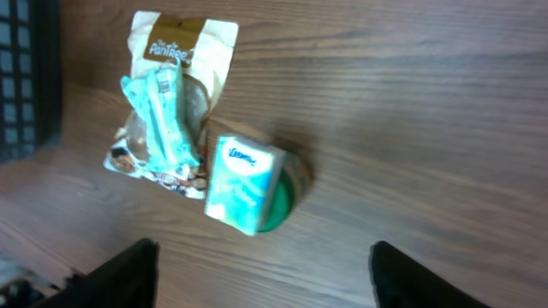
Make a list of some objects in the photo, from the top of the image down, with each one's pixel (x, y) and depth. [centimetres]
plastic snack bag: [180, 67]; 32.3 cm
light blue packet: [155, 97]; 31.6 cm
black plastic basket: [31, 105]; 42.6 cm
light blue packet: [246, 173]; 22.1 cm
green lidded jar: [294, 177]; 26.9 cm

